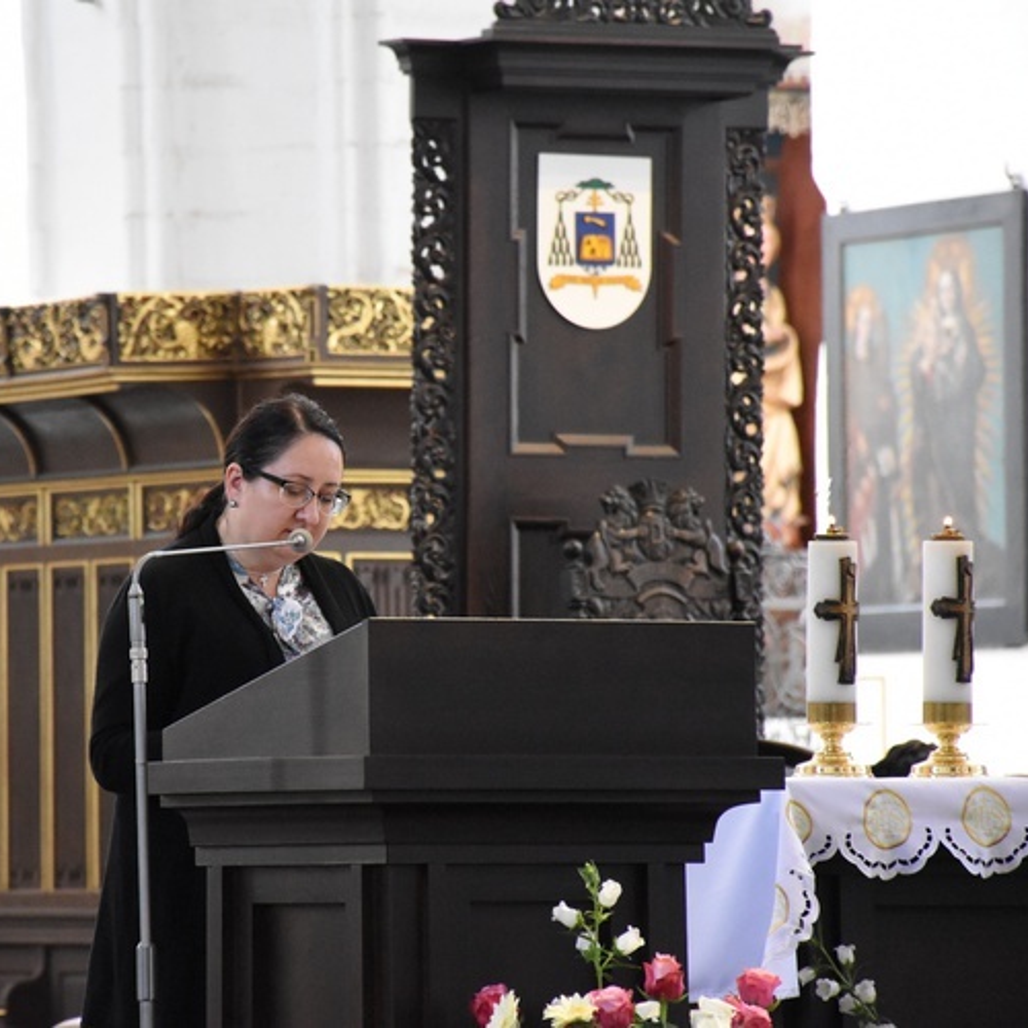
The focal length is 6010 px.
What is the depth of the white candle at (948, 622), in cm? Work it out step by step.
Edges: (948, 518), (948, 703)
True span ~ 36.0 cm
Span in pixels = 703 - 518 = 185 px
Depth = focal length * true span / span in pixels = 6010 * 36.0 / 185 = 1169.5 cm
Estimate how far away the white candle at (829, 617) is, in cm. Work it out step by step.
Edges: (831, 532), (831, 703)
True span ~ 33.3 cm
Span in pixels = 703 - 532 = 171 px
Depth = focal length * true span / span in pixels = 6010 * 33.3 / 171 = 1170.4 cm
